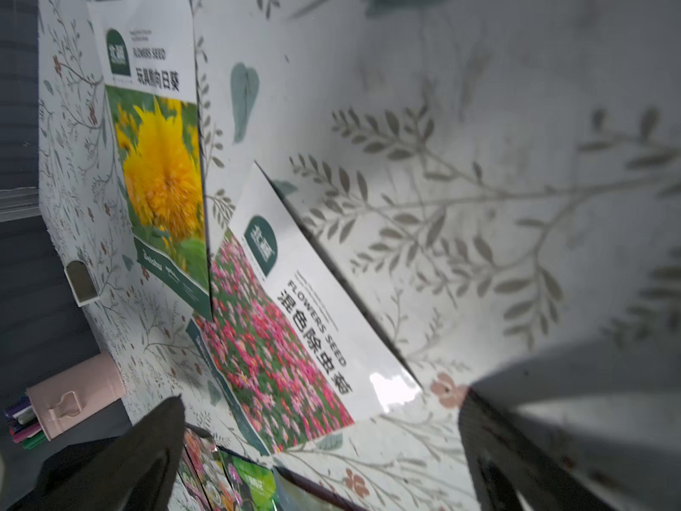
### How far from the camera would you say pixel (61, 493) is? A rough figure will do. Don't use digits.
Sixty-one millimetres.

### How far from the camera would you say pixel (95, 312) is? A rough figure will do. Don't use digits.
Four hundred eighty-four millimetres.

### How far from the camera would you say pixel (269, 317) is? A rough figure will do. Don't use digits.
One hundred fifty-three millimetres.

